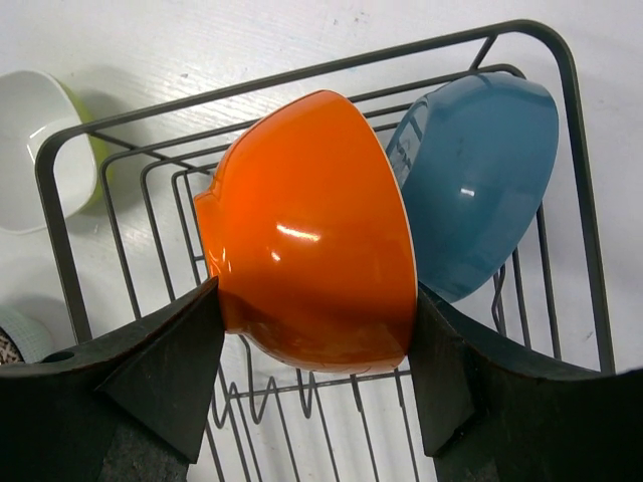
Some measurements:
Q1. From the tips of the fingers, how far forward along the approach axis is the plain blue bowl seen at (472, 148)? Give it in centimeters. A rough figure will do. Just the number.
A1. 4

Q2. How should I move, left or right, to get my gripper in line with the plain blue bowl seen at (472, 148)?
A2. right

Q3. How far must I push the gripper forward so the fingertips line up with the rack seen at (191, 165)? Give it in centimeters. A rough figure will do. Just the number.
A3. 15

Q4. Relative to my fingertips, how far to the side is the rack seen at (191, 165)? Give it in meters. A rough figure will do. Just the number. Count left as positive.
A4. 0.10

